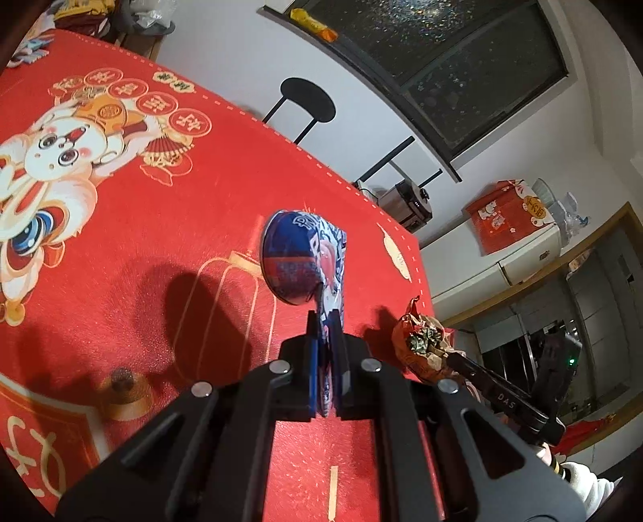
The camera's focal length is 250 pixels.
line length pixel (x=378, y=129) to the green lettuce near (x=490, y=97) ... green lettuce not visible
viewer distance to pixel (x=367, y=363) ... 80 mm
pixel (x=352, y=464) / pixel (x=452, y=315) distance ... 1993 mm
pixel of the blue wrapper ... (x=302, y=256)
